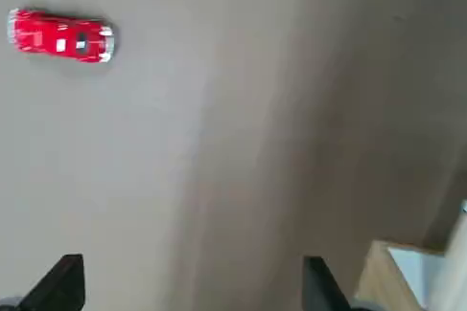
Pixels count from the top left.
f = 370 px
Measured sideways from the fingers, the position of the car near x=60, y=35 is 15.9 centimetres to the left.
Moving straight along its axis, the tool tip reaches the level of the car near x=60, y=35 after 25.1 centimetres.
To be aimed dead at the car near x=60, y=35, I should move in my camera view up.
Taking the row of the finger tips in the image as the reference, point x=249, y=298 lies below it.
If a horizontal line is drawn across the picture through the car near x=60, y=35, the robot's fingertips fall below it.
